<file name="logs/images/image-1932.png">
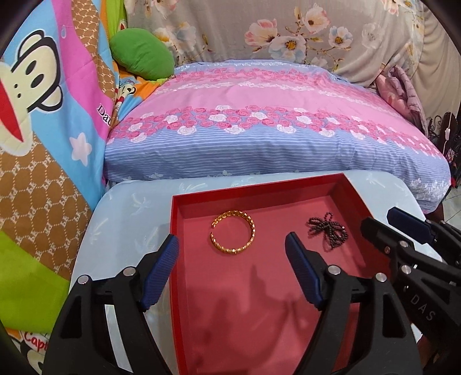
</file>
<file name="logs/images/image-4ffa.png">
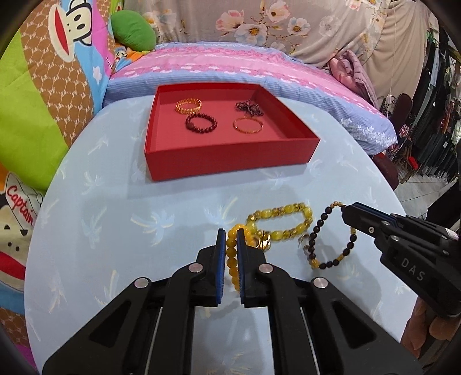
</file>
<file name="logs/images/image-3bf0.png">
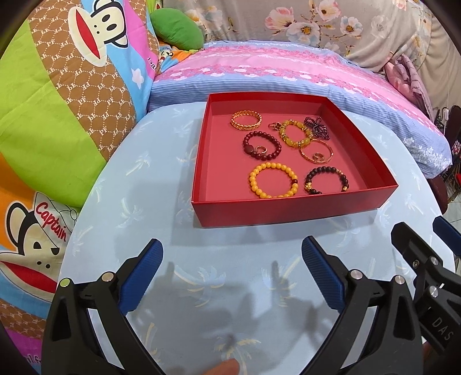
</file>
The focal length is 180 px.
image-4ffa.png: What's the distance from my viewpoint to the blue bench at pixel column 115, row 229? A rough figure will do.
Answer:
16 cm.
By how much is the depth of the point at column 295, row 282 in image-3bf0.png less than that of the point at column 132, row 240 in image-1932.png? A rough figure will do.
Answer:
7 cm.
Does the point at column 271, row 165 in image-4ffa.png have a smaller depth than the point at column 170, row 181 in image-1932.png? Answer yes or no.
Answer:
Yes.
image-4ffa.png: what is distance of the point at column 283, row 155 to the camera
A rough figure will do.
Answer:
24 cm.
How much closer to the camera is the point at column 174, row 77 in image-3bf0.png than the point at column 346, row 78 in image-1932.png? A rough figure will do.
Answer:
34 cm.
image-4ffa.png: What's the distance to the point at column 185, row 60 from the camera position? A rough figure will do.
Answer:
53 cm.
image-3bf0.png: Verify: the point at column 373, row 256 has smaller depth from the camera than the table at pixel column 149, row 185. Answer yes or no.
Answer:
Yes.
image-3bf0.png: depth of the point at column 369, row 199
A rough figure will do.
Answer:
16 cm.
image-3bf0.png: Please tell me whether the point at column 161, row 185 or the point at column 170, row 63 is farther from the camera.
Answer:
The point at column 170, row 63.
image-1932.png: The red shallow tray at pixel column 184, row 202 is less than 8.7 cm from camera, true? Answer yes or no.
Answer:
No.
